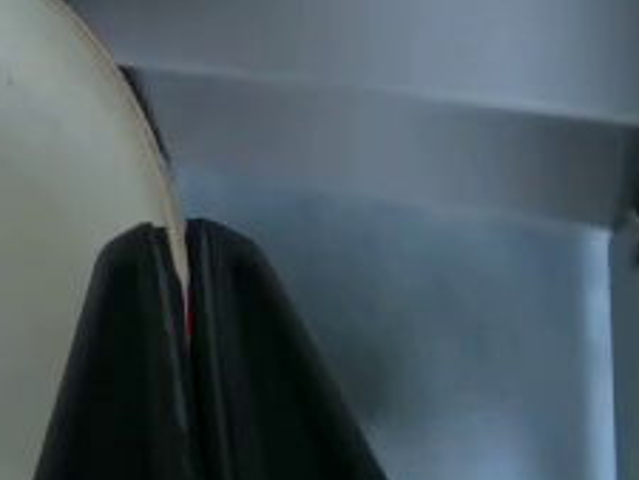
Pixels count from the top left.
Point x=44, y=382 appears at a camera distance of 15.4 cm.
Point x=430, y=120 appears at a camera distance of 86.5 cm.
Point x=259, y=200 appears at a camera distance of 99.5 cm.
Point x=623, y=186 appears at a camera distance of 84.8 cm.
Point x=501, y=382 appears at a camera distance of 94.9 cm.
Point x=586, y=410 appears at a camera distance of 93.9 cm.
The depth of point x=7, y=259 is 15.7 cm.
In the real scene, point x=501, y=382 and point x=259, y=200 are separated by 29.9 cm, point to point.
